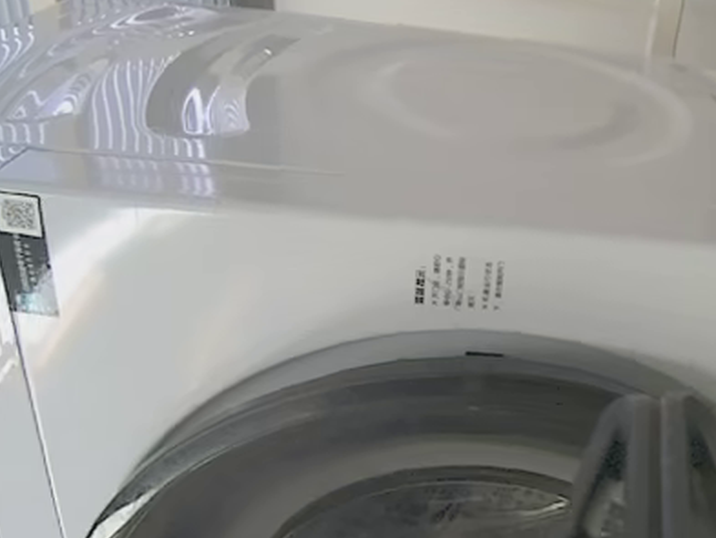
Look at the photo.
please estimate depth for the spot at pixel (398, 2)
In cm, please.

123.7 cm

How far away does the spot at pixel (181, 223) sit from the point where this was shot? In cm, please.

47.2 cm

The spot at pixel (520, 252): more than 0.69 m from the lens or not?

no

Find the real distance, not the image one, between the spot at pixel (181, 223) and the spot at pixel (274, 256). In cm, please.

4.5 cm

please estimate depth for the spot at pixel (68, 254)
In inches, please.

19.2 in

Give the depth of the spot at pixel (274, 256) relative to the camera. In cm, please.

47.4 cm

